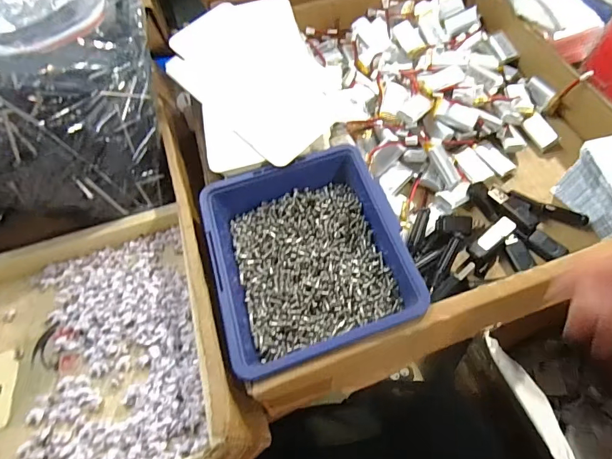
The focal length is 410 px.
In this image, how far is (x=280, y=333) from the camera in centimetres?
27.6

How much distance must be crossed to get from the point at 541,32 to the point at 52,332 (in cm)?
49.7

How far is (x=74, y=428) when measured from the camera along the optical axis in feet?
0.957

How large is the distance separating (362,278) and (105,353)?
0.186 m

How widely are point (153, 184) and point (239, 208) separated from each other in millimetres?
84

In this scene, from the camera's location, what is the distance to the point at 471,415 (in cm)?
59.8

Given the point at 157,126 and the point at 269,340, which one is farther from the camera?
the point at 157,126

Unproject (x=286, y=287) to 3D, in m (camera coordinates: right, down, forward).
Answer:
(-0.012, 0.040, 0.298)

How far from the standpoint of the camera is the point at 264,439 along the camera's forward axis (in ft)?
0.904

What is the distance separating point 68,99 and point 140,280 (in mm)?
138

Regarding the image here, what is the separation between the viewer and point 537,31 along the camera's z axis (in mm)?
375

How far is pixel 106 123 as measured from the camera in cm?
32.0

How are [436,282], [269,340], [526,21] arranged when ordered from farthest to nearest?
[526,21]
[436,282]
[269,340]

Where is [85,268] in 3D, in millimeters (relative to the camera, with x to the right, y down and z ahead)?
(-170, 29, 350)

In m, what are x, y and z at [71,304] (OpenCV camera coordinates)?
(-0.173, 0.054, 0.338)

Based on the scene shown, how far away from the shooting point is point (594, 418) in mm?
777

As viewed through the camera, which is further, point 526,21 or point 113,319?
point 526,21

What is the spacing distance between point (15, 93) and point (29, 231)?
0.185 metres

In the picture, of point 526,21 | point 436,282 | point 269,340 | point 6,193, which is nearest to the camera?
point 269,340

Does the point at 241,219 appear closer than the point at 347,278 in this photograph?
No

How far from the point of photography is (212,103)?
34.4 centimetres

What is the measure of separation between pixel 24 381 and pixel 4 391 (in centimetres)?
1.2

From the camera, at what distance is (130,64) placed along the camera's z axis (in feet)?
1.096
